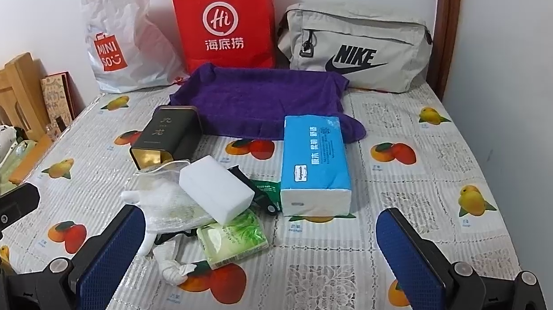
The Euclidean distance from the green packet at (233, 242) to the white sponge block at (209, 183) measures 7.5 cm.
Measured from the camera, the white sponge block is 31.8 cm away.
The width across the white sponge block works out to 5.4 cm.
The green packet at (233, 242) has a depth from the camera of 29.5 cm.
